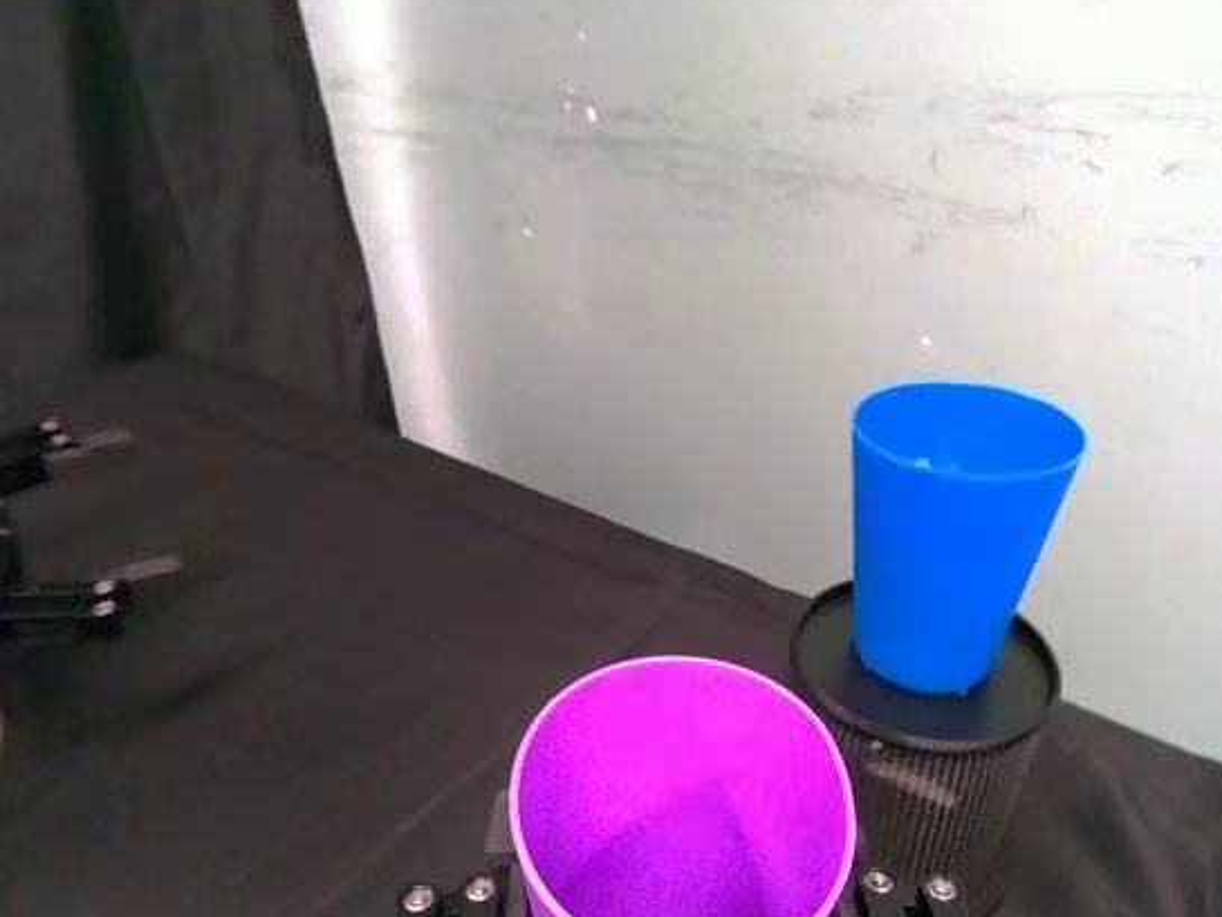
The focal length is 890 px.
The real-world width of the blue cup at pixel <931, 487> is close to 53mm.
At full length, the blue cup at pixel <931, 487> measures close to 97mm.
